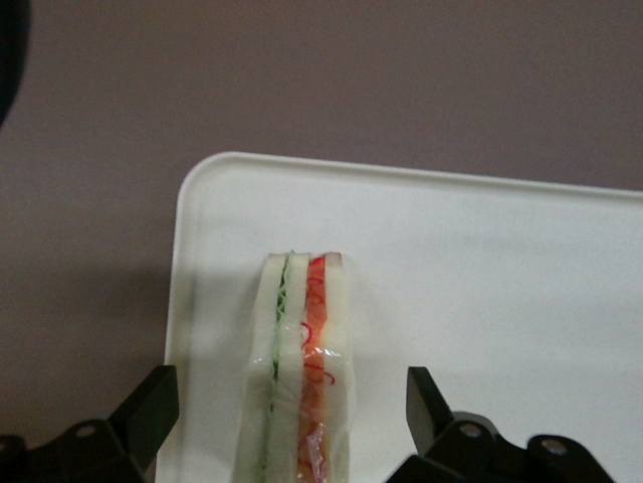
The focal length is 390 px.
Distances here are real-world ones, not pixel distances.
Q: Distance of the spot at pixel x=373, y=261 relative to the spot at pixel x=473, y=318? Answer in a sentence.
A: Measured in 3D, the distance from the spot at pixel x=473, y=318 to the spot at pixel x=373, y=261 is 7.8 cm.
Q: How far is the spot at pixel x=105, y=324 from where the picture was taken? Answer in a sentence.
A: The camera sees the spot at pixel x=105, y=324 at a depth of 24.8 cm.
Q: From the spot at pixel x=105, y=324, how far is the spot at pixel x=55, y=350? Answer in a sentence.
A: Measured in 3D, the distance from the spot at pixel x=105, y=324 to the spot at pixel x=55, y=350 is 3.5 cm.
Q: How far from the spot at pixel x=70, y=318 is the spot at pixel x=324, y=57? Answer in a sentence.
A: The segment joining the spot at pixel x=324, y=57 and the spot at pixel x=70, y=318 has a length of 23.5 cm.
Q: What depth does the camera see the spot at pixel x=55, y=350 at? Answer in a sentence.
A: The distance between the lens and the spot at pixel x=55, y=350 is 24.6 cm.
